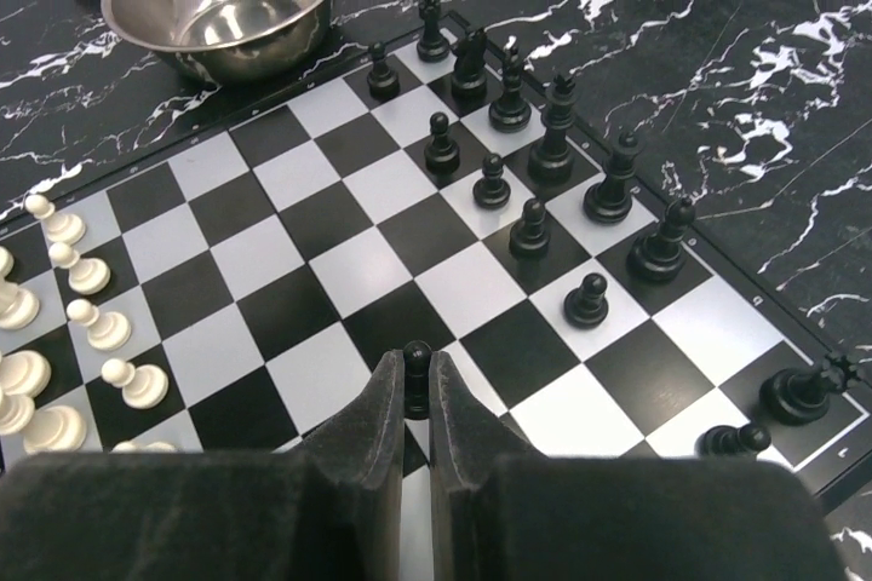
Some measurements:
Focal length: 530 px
In the real world, how wide is the black pawn near (584, 299)?
0.016 m.

Which is the closer of the two, the steel bowl or the black pawn near (584, 299)?
[A] the steel bowl
[B] the black pawn
[B] the black pawn

Now find how far the black pawn near (584, 299) is from the steel bowl near (175, 24).
[A] 0.113 m
[B] 0.303 m
[C] 0.185 m
[D] 0.069 m
[B] 0.303 m

